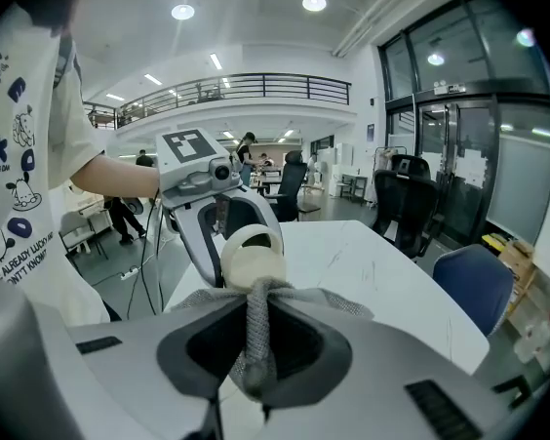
depth of the point at <370, 165>
(in m) Answer: 3.38 m
Please compute the straight-line distance between the point at <135, 288> and the point at <338, 128>. (in m) Answer: 6.23 m
Need depth of the point at <338, 128> from the camera. (in m) Answer: 4.43 m
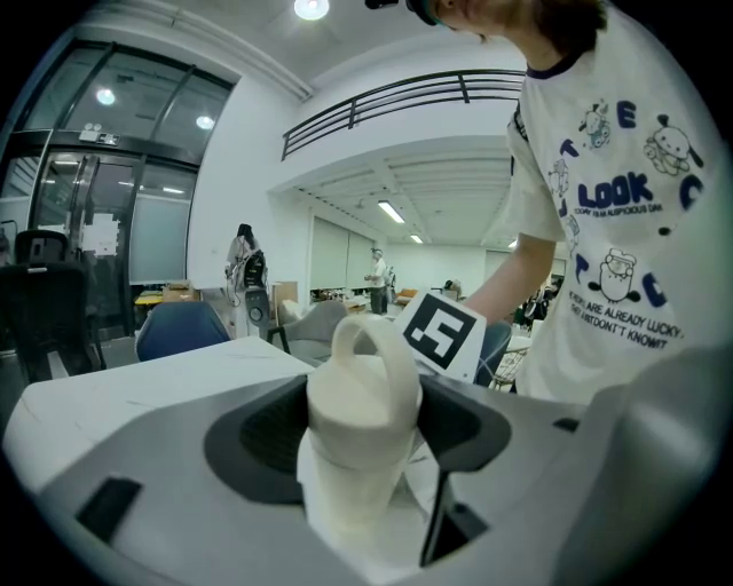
depth of the point at <329, 326>
(in m) Answer: 1.05 m
Please compute the straight-line distance between the point at <434, 308> and the point at <339, 156>. (in m) Answer: 2.43 m
Need depth of the point at <365, 141> from the camera. (in m) Answer: 1.65 m
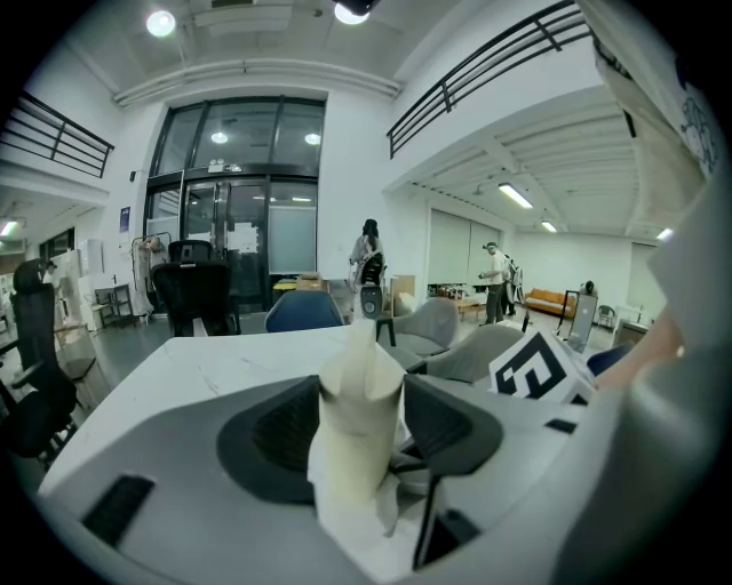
depth of the point at <422, 216>
(in m) Answer: 3.42 m
Please compute the straight-line distance between the point at <490, 184> and the point at <361, 209>. (in m) Answer: 2.53 m
Need depth of the point at <392, 137> from the camera. (in m) Answer: 2.68 m
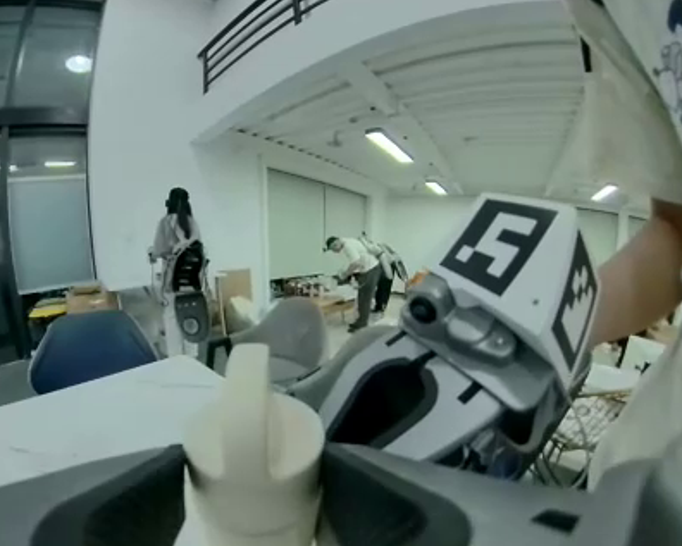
depth of the point at <226, 274>
(in m) Answer: 2.99 m
Please compute the straight-line distance between the point at <64, 376> and the point at <347, 192>. (in m) Answer: 5.69 m
Need depth of the point at <64, 376> from the camera. (in m) Answer: 0.45 m
